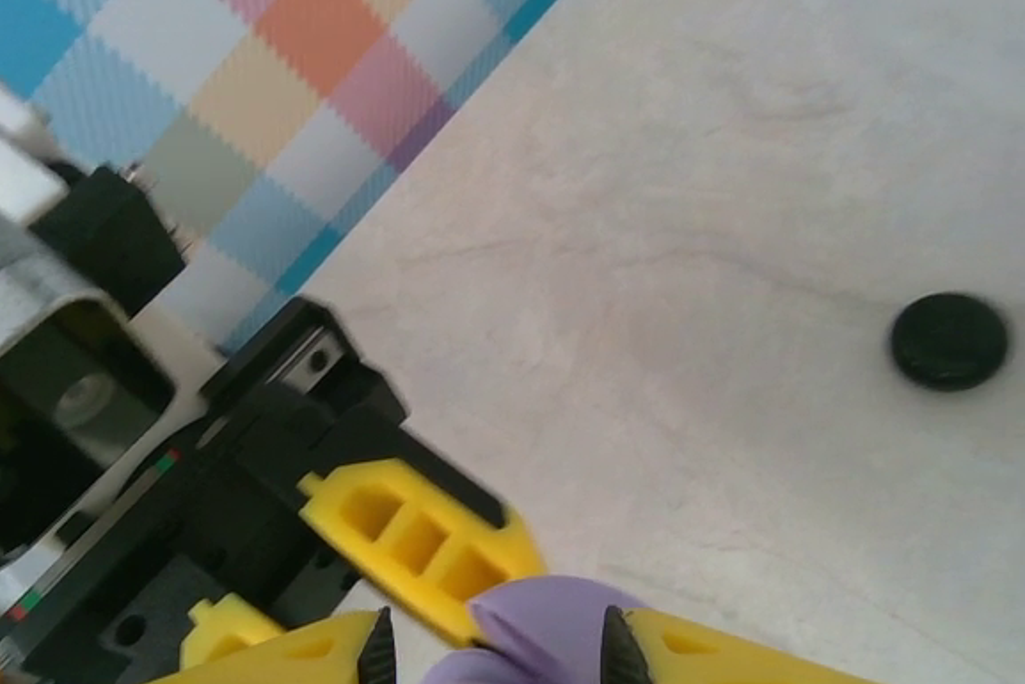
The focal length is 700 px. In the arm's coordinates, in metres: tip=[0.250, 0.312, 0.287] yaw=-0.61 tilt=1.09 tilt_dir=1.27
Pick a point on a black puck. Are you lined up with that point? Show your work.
Black puck: at (949, 340)
Where the gripper would land, going straight down: (548, 662)
Error right in the image ≈ 0.098 m
Error up in the image ≈ 0.161 m
Image right, in the arm's axes = (cos(yaw), sin(yaw)) = (cos(-0.61), sin(-0.61)) = (0.820, -0.573)
Image up, in the arm's axes = (-sin(yaw), cos(yaw)) = (0.573, 0.820)
Move = error right × image right + error up × image up = 0.098 × (0.820, -0.573) + 0.161 × (0.573, 0.820) = (0.173, 0.076) m
New position = tip + move = (0.250, 0.312) + (0.173, 0.076) = (0.423, 0.388) m
Distance to move = √(0.173² + 0.076²) = 0.189 m
Lined up (within 0.02 m)? 0.189 ≥ 0.02, so no
